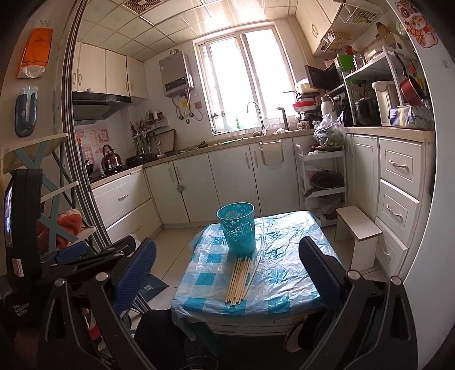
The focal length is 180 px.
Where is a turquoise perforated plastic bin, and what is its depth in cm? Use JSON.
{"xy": [239, 243], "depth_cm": 58.5}
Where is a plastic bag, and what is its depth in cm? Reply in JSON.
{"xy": [329, 134], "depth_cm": 103.2}
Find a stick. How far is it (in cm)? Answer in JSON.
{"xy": [247, 288], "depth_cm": 44.0}
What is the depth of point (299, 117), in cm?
176.4
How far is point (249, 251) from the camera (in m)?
0.604
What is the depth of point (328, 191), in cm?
117.6
